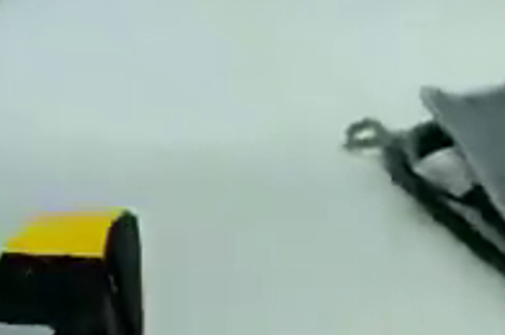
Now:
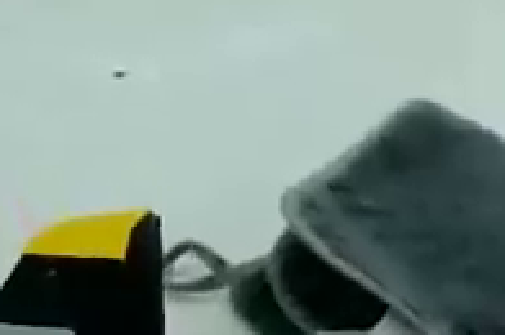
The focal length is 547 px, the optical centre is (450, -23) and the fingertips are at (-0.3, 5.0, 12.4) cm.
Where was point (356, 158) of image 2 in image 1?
[494, 91]
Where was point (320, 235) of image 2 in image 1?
[449, 123]
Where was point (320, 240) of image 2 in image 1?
[450, 127]
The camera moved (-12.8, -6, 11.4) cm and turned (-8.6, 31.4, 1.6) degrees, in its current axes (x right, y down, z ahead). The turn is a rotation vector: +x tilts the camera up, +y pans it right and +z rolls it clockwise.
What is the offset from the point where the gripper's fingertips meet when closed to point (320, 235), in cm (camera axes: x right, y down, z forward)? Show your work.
Same point in image 1: (449, 123)
Lens distortion: too large to triangulate
Depth by eye ≈ 18.1 cm
Right of the camera ≈ -4.8 cm
Down from the camera ≈ 9.5 cm
Offset = (right, down, depth) - fingertips = (-4.8, 9.5, 18.1) - (-0.3, 5.0, 12.4) = (-4.5, 4.5, 5.7) cm
Between the fingers? no
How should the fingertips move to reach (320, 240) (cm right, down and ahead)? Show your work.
Same point in image 1: (450, 127)
Lens distortion: too large to triangulate
Depth by eye ≈ 17.5 cm
Right of the camera ≈ -4.6 cm
Down from the camera ≈ 9.4 cm
Offset = (right, down, depth) - fingertips = (-4.6, 9.4, 17.5) - (-0.3, 5.0, 12.4) = (-4.3, 4.4, 5.1) cm
Between the fingers? no
